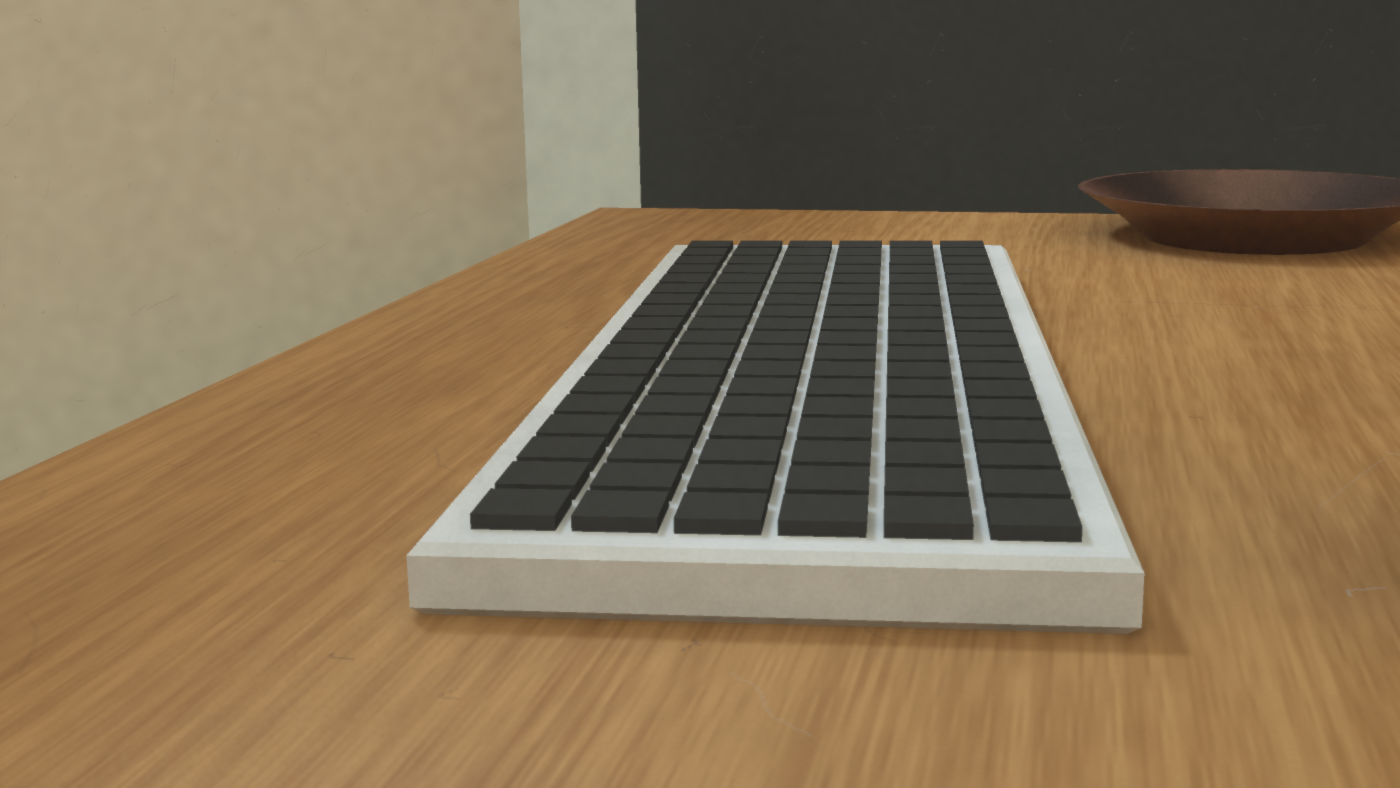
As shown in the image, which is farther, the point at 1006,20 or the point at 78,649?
the point at 1006,20

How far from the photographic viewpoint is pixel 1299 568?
0.31m

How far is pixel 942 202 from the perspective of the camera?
0.94 m

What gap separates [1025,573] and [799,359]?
0.493ft

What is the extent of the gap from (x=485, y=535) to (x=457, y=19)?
0.53m

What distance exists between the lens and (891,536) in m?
0.29

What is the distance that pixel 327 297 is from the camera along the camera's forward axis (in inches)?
25.54

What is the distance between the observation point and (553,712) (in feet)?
0.83

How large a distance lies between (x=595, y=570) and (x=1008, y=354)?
17.1 centimetres

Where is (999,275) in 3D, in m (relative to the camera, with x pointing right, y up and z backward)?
(0.103, 0.041, -0.554)

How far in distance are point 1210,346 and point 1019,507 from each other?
233mm

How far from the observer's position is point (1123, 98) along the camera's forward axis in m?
0.91

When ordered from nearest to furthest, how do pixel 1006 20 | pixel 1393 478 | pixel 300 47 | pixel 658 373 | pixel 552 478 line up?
pixel 552 478 < pixel 1393 478 < pixel 658 373 < pixel 300 47 < pixel 1006 20

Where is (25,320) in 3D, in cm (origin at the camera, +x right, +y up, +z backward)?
(-19.3, 2.1, -46.2)

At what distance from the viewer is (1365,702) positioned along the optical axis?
0.25 metres

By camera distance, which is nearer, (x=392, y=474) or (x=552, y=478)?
(x=552, y=478)

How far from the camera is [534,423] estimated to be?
1.223ft

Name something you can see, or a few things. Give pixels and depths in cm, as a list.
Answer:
- plate (1252, 194): 76.7 cm
